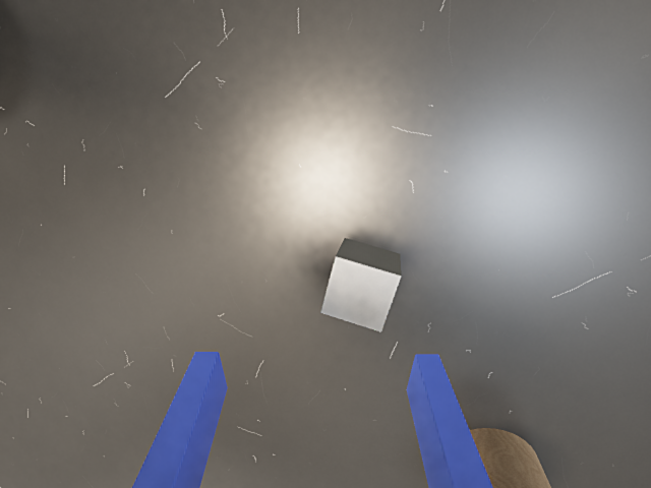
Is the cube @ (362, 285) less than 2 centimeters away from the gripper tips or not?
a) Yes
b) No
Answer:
b
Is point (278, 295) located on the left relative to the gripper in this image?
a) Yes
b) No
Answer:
a
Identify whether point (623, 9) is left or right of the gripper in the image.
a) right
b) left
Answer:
a
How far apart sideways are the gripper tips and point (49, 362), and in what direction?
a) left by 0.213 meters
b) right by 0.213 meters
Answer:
a
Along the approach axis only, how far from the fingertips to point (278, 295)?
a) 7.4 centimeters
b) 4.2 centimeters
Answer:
a
